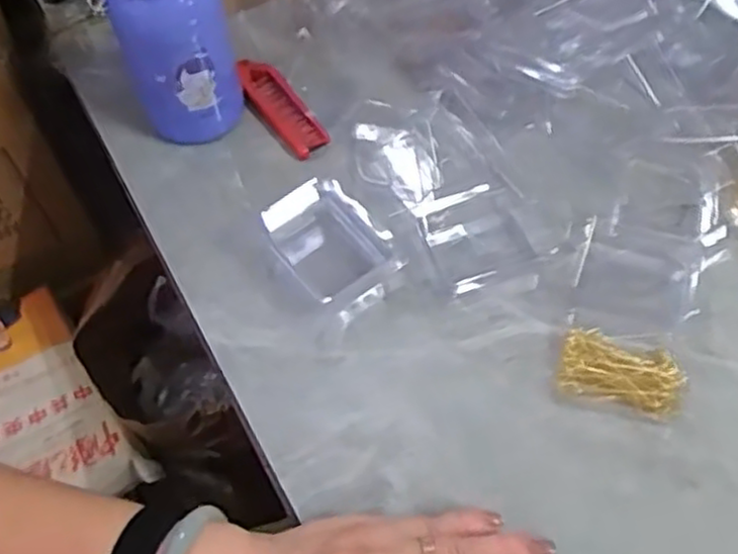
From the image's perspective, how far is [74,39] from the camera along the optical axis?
650 millimetres

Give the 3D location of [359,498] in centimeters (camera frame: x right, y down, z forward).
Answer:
(-0.5, 12.5, 41.0)

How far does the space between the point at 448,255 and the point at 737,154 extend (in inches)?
8.98

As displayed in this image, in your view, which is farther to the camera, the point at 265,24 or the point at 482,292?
the point at 265,24

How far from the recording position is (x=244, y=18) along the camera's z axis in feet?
2.106

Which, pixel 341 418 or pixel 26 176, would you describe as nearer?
pixel 341 418

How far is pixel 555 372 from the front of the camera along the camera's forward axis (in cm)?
44.5

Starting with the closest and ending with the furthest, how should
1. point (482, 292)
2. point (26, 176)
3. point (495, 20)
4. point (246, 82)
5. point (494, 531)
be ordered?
point (494, 531)
point (482, 292)
point (495, 20)
point (246, 82)
point (26, 176)

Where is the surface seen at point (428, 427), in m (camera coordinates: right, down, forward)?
(0.035, 0.089, 0.432)

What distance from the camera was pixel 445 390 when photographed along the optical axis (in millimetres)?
445

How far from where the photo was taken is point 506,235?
0.502 meters

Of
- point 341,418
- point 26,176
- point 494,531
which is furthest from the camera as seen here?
point 26,176

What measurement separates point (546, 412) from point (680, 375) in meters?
0.083

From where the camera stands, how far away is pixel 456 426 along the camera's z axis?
43.1cm

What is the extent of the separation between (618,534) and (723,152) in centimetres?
29.2

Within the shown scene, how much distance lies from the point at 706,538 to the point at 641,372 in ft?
0.315

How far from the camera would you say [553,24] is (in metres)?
0.544

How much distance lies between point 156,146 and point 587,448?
37.8 cm

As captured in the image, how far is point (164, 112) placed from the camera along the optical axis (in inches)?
20.83

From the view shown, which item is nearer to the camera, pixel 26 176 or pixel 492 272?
pixel 492 272

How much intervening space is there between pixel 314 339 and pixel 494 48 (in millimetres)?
254

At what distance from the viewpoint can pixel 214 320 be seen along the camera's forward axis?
1.562 feet

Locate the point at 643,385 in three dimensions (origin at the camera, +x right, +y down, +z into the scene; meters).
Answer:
(0.163, 0.065, 0.433)
